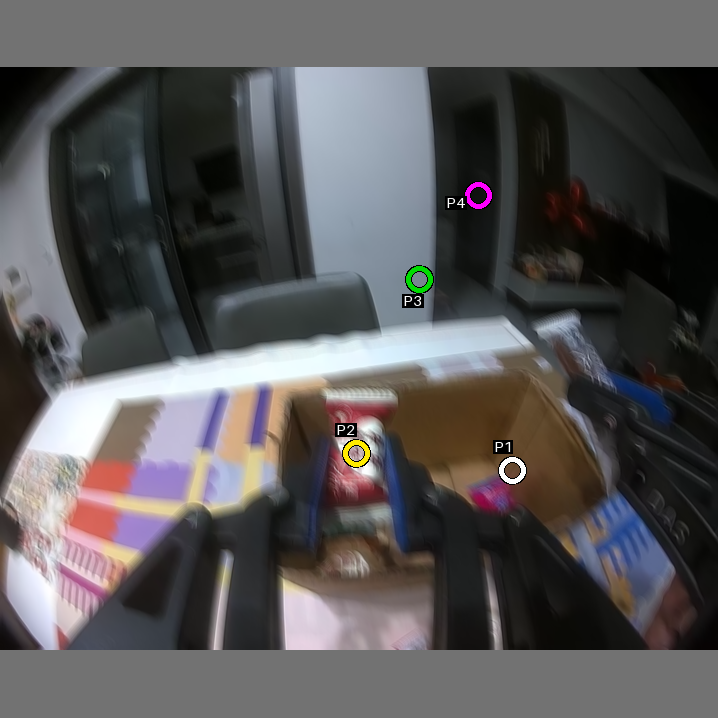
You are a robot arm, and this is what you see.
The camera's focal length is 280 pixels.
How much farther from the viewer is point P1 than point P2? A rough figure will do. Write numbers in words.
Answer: Sixteen centimetres.
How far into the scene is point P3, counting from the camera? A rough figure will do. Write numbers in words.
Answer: One hundred thirty-two centimetres.
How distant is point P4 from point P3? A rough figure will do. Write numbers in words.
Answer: One hundred ninety-eight centimetres.
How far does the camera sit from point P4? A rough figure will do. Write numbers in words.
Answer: Two hundred twenty-nine centimetres.
